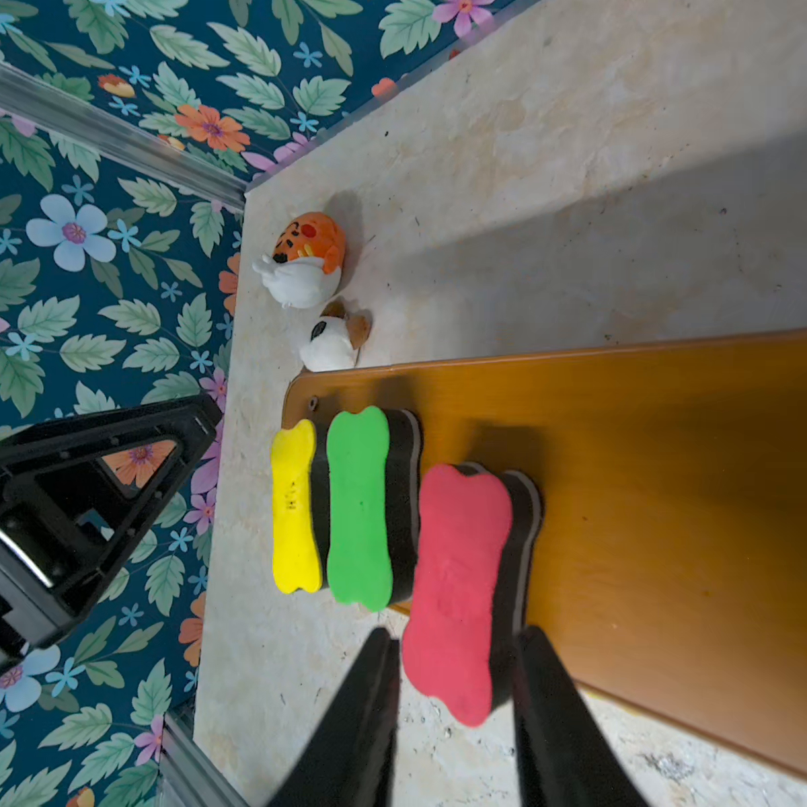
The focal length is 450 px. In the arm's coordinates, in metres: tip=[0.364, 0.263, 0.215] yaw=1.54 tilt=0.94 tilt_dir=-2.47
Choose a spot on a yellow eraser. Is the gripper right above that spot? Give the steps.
Yellow eraser: pixel (297, 564)
Going straight down, the gripper lands at: (569, 602)
Error right in the picture ≈ -0.117 m
Error up in the picture ≈ 0.001 m
Picture right, in the arm's axes = (cos(yaw), sin(yaw)) = (cos(1.54), sin(1.54)) = (0.031, 1.000)
Picture up, in the arm's axes = (-sin(yaw), cos(yaw)) = (-1.000, 0.031)
Move = error right × picture right + error up × picture up = -0.117 × (0.031, 1.000) + 0.001 × (-1.000, 0.031) = (-0.005, -0.117) m
Target = tip + move = (0.364, 0.263) + (-0.005, -0.117) = (0.359, 0.146) m
Length of the move = √((-0.005)² + (-0.117)²) = 0.117 m
Lined up (within 0.02 m)? 0.117 ≥ 0.02, so no
